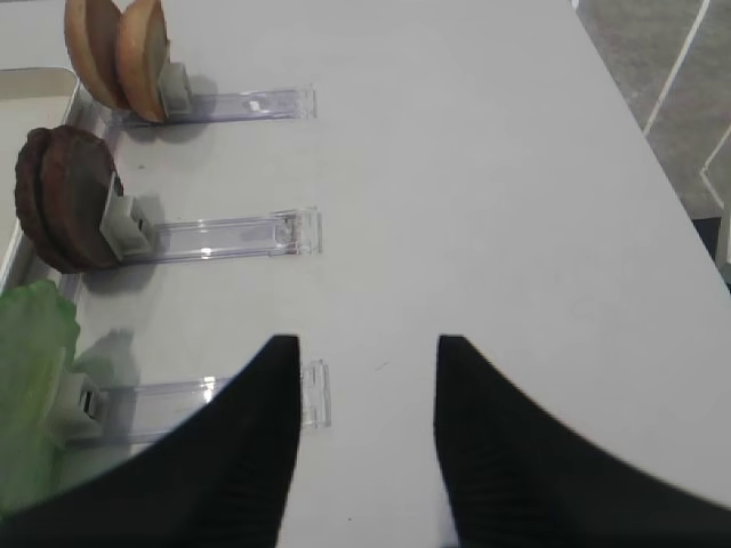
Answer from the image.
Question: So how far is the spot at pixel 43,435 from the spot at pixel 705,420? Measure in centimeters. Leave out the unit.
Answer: 33.9

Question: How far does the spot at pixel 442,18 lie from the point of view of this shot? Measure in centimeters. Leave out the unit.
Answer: 55.3

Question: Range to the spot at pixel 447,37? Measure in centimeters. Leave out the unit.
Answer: 53.6

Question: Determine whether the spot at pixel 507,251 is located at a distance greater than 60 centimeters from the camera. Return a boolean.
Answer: False

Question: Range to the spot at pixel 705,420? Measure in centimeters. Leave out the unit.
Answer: 31.1

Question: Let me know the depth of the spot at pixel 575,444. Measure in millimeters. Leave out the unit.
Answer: 77

